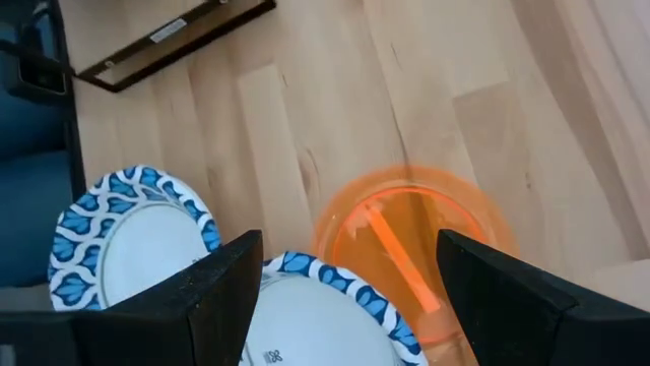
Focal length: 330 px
Find a blue-rimmed plate. Give the pixel, then the depth in cm. -> (305, 325), 27.0 cm
Which direction, left or right, aligns the end effector with the orange plate at (427, 244)? -> right
